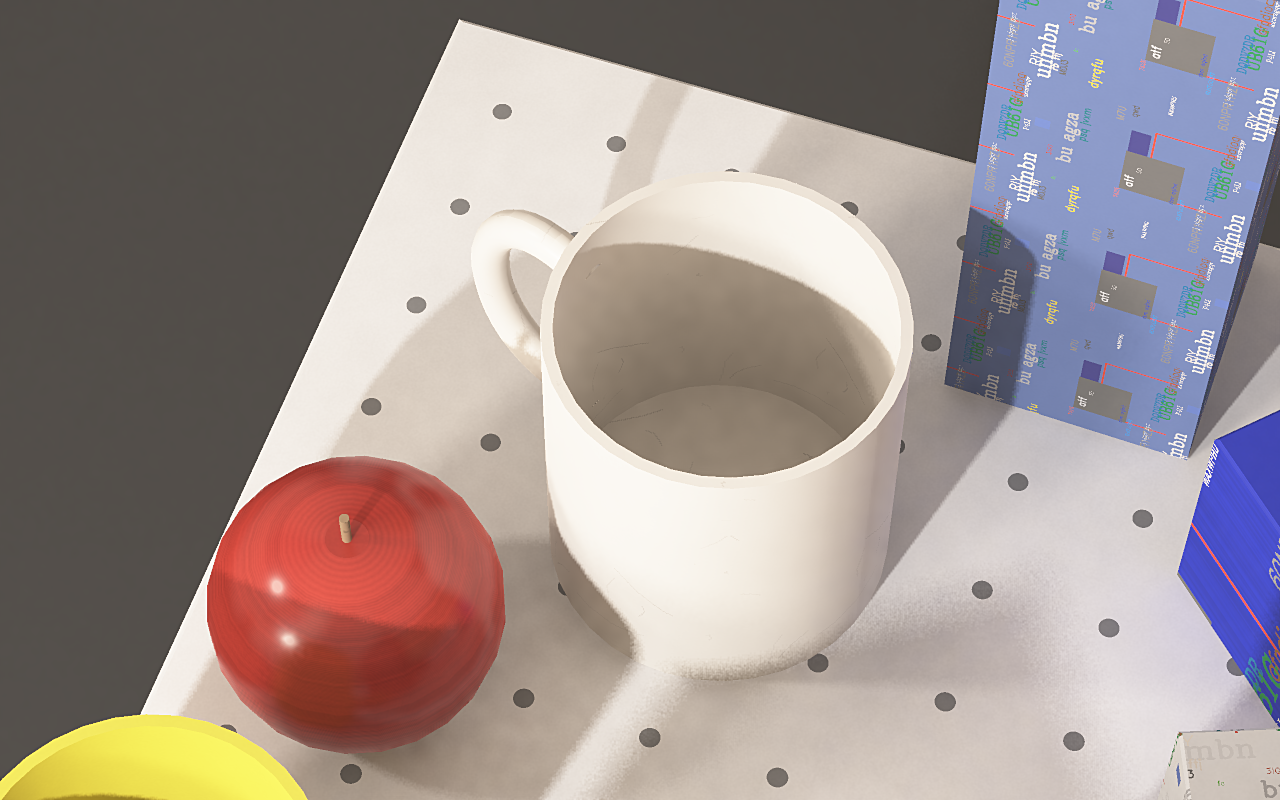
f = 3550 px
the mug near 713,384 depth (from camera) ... 96 cm
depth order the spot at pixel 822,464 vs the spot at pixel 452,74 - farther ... the spot at pixel 452,74
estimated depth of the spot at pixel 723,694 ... 92 cm
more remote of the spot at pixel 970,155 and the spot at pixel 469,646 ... the spot at pixel 970,155
